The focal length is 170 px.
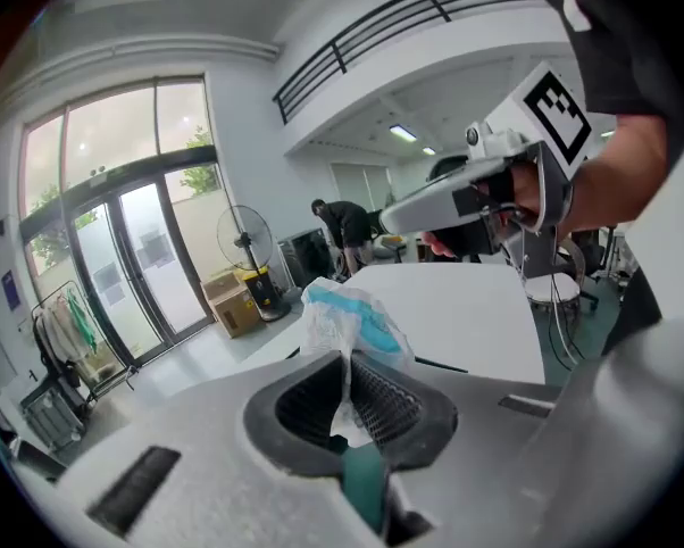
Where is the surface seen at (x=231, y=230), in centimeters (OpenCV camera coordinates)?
(-150.1, -58.1, 205.1)

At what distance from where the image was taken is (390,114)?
2500 mm

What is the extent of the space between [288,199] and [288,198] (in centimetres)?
2.3

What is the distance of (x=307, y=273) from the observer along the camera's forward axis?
2581 millimetres

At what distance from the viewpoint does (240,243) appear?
1.877 m

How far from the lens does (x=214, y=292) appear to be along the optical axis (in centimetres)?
205.2

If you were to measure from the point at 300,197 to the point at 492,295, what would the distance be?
3.532 m

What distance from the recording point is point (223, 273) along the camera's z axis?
7.565 feet

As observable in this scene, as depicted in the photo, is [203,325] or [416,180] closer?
[203,325]

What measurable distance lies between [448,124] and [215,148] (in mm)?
5123

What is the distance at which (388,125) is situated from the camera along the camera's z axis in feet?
9.838

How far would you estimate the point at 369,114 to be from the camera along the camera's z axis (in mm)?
2433

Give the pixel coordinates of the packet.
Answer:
(351,320)

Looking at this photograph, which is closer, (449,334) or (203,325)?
(449,334)

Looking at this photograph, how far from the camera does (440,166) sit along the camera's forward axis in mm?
659

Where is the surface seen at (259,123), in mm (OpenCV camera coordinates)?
(-1555, -2792, 2368)

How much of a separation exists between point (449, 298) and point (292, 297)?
7.849 feet

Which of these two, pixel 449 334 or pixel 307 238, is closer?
pixel 449 334
